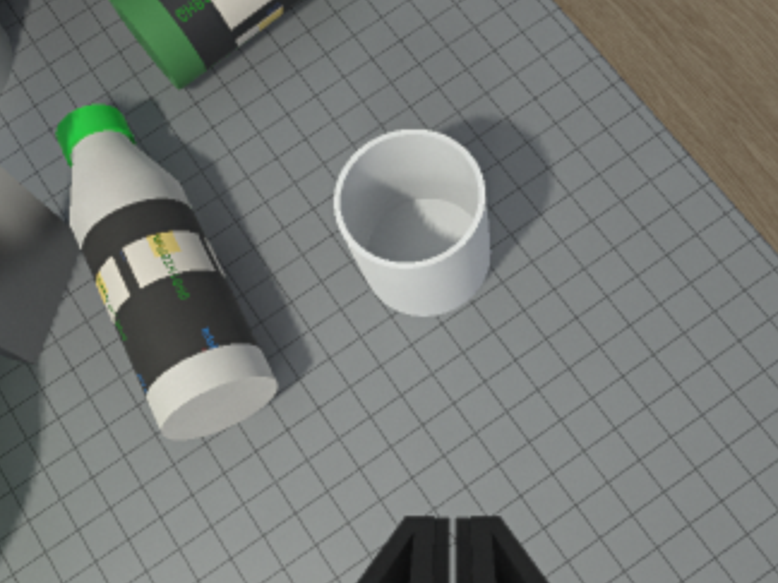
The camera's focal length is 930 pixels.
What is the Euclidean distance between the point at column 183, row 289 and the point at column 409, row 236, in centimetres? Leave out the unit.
10.1
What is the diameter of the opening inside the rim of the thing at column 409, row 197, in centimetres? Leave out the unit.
5.3
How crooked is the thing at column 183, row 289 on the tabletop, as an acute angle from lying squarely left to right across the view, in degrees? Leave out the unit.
64
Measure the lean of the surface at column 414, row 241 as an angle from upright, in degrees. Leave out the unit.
90
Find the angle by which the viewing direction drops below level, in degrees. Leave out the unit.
68
